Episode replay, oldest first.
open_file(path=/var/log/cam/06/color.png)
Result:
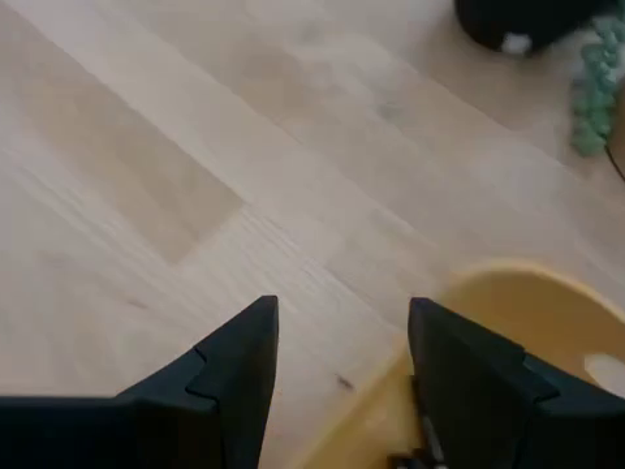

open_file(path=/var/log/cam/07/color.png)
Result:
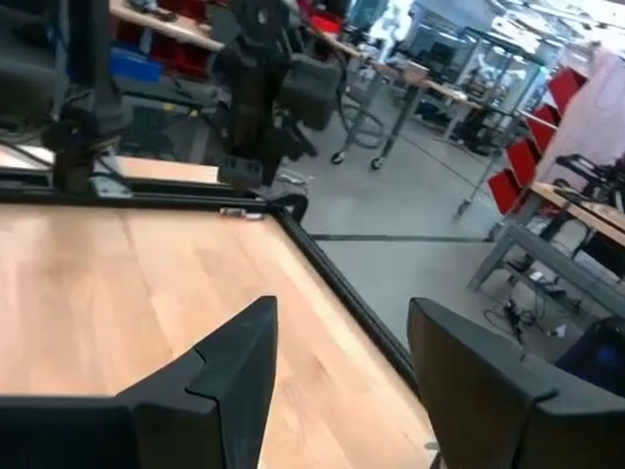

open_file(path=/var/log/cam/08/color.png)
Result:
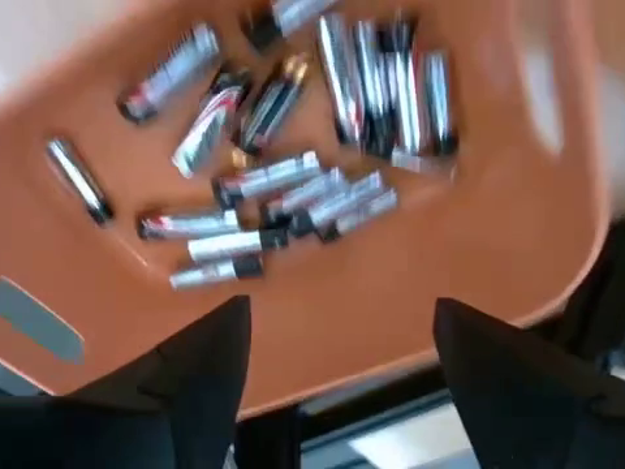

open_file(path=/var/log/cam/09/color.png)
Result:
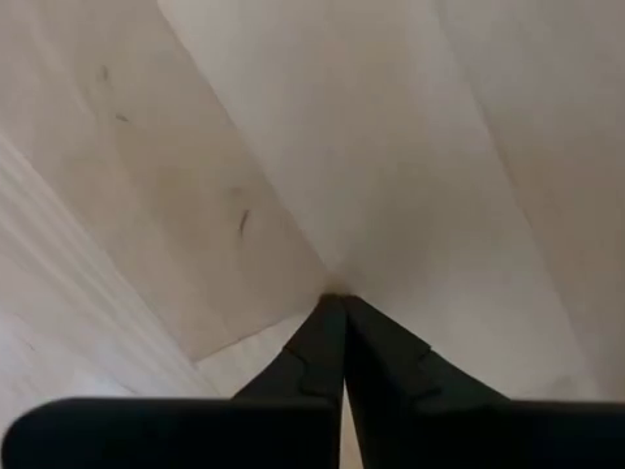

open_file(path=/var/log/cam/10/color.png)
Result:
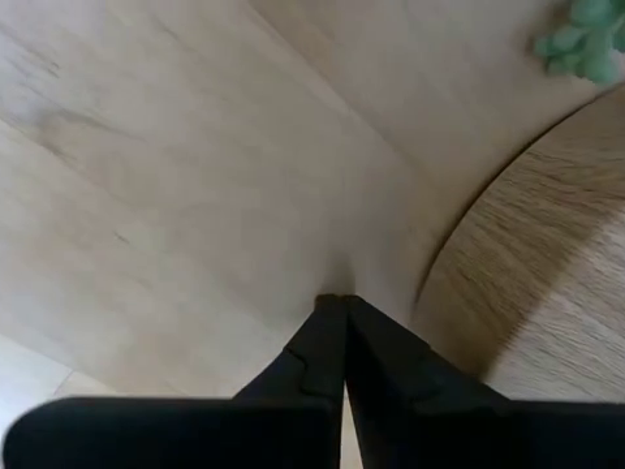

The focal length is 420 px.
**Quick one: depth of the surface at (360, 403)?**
3.4 inches

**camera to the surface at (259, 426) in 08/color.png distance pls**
10.1 inches

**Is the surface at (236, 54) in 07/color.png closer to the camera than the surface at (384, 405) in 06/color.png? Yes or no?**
no

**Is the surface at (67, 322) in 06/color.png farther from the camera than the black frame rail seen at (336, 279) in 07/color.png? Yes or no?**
no

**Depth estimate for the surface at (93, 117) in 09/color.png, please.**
2.9 inches

